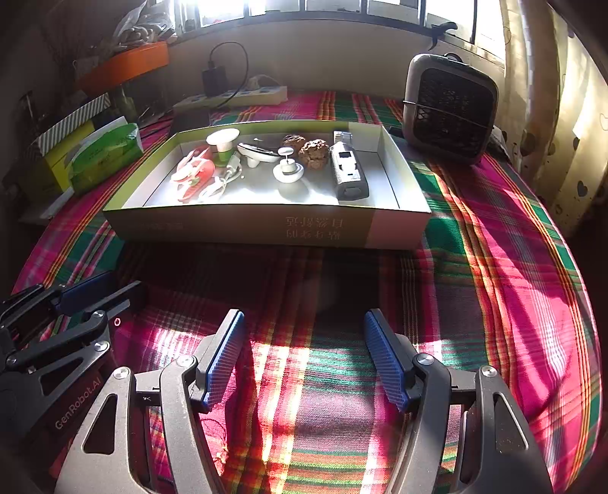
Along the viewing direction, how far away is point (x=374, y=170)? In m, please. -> Looks like 0.213 metres.
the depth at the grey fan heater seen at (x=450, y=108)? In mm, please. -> 191 millimetres.
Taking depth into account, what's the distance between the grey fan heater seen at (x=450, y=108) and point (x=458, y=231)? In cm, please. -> Roughly 15.7 centimetres in a straight line.
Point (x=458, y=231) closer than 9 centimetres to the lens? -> no
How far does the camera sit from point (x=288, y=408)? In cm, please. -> 9.6 centimetres, roughly.
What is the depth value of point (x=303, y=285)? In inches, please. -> It's roughly 5.5 inches from the lens.
